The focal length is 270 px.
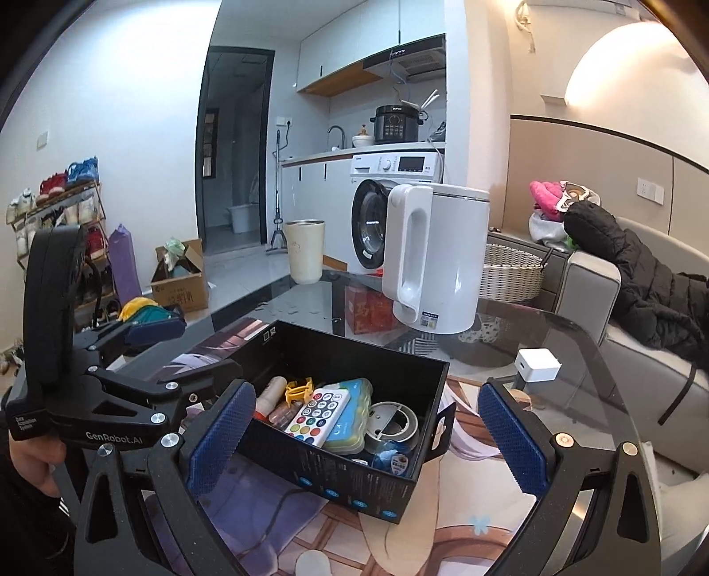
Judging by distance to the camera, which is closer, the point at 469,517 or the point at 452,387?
the point at 469,517

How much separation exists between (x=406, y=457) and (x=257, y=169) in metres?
4.13

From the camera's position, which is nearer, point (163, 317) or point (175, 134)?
point (163, 317)

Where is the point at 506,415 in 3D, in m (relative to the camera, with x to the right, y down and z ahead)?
(0.050, 0.039, 0.084)

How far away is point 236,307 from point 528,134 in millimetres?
1668

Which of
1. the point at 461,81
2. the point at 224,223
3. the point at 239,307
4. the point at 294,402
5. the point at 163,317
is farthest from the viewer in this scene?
the point at 224,223

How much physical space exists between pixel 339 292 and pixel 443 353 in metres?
0.26

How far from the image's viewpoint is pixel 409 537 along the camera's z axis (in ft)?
0.46

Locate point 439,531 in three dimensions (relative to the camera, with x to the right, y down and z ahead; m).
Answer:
(0.052, 0.163, 0.142)

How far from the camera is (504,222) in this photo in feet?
4.66

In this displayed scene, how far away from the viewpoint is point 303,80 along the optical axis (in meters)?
1.89

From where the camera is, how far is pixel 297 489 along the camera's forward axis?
0.568 feet

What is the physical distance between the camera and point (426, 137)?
4.658ft

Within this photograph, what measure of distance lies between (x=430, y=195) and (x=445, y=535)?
0.37 m

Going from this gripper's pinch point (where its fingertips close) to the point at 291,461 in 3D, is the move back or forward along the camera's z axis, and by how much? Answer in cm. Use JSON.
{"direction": "forward", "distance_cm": 2.8}

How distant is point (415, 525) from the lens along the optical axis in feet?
0.49

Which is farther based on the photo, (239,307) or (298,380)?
(239,307)

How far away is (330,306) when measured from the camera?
479 millimetres

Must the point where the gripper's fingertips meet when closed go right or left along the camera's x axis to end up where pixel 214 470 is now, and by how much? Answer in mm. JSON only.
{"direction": "left", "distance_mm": 50}

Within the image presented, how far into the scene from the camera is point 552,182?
112.2 centimetres

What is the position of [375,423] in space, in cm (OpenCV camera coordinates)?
(0.7, 10.1, 22.2)

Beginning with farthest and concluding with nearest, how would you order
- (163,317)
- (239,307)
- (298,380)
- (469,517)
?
1. (163,317)
2. (239,307)
3. (298,380)
4. (469,517)

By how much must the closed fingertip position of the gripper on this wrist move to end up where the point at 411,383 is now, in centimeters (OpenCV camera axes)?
(3.8, 3.1, 10.5)

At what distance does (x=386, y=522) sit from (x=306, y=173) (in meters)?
2.30

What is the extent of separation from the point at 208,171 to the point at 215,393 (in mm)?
4790

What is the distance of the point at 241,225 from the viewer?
3.24 m

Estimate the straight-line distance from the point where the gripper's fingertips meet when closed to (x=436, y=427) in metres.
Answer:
0.09
